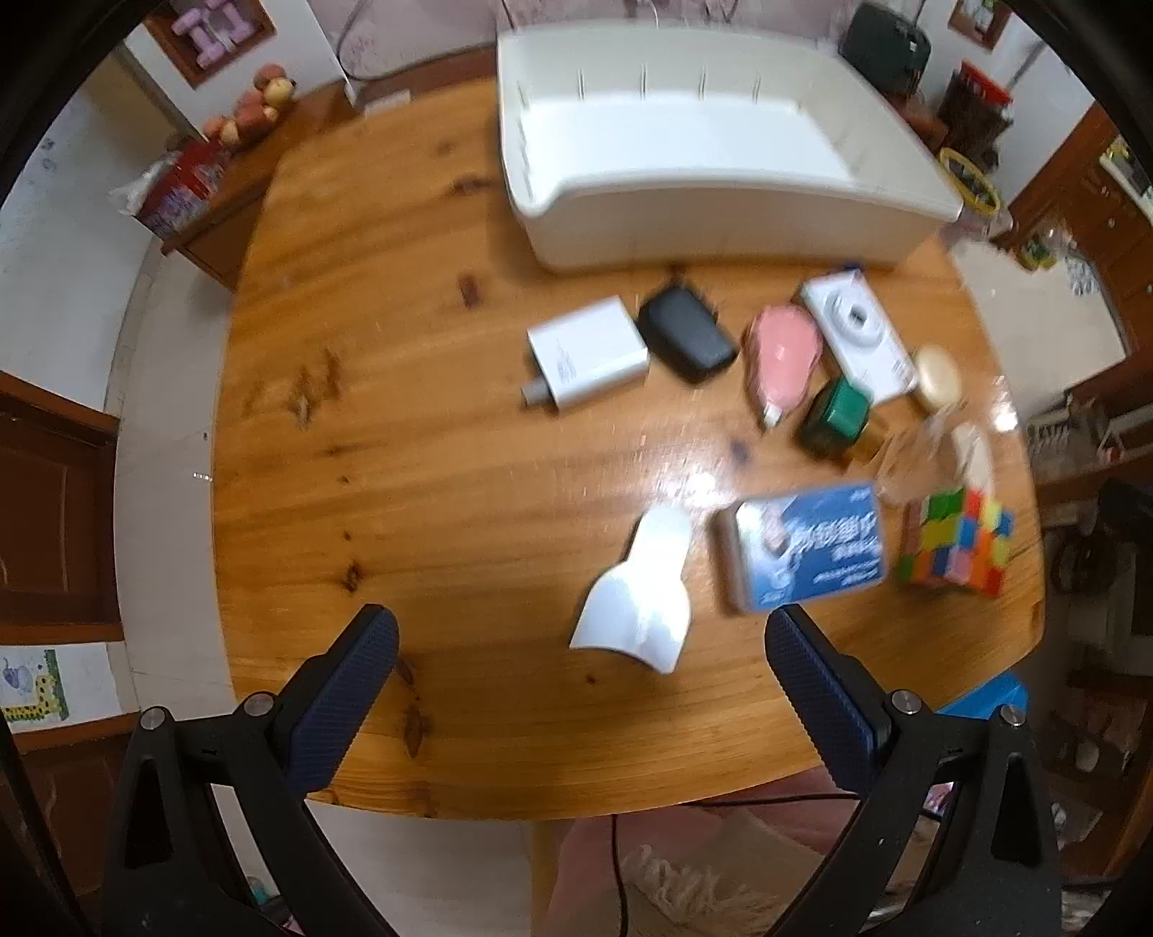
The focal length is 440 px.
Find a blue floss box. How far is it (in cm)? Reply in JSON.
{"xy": [802, 545], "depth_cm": 19.5}
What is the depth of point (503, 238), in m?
0.269
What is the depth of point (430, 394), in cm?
25.3
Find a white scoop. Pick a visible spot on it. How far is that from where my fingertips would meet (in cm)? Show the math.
Where the fingertips would meet: pixel (577, 598), depth ≈ 13.1 cm
White scoop: pixel (634, 613), depth ≈ 20.6 cm
Forward = object depth − fingertip depth = 20.6 − 13.1 = 7.5 cm
Right of the fingertips ≈ 2.7 cm
Down from the fingertips ≈ 2.8 cm
Distance = √(forward² + right² + down²) = √(7.5² + 2.7² + 2.8²) = 8.4 cm
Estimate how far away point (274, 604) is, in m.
0.236
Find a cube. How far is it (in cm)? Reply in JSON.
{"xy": [955, 538], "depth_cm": 17.0}
